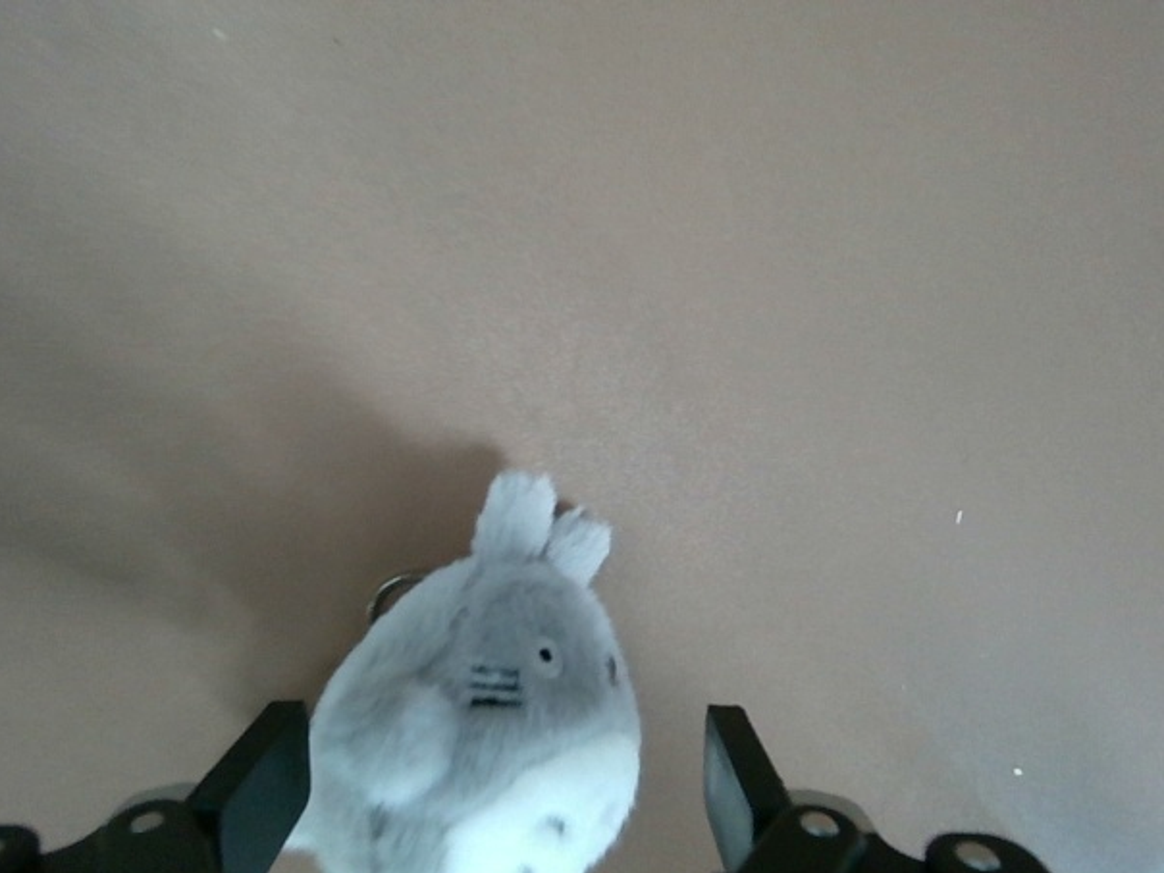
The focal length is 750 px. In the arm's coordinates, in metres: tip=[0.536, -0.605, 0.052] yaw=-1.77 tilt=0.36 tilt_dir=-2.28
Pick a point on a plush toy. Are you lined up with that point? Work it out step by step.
Plush toy: pixel (476, 731)
Going straight down, the gripper lands at: (506, 753)
Offset right in the picture ≈ -0.007 m
Offset up in the picture ≈ 0.012 m
Picture right, in the arm's axes = (cos(yaw), sin(yaw)) = (cos(-1.77), sin(-1.77)) = (-0.198, -0.980)
Picture up, in the arm's axes = (-sin(yaw), cos(yaw)) = (0.980, -0.198)
Move = offset right × picture right + offset up × picture up = -0.007 × (-0.198, -0.980) + 0.012 × (0.980, -0.198) = (0.013, 0.004) m
New position = tip + move = (0.536, -0.605) + (0.013, 0.004) = (0.549, -0.601) m
Distance to move = √(0.013² + 0.004²) = 0.014 m
Lined up (within 0.02 m)? 0.014 < 0.02, so yes
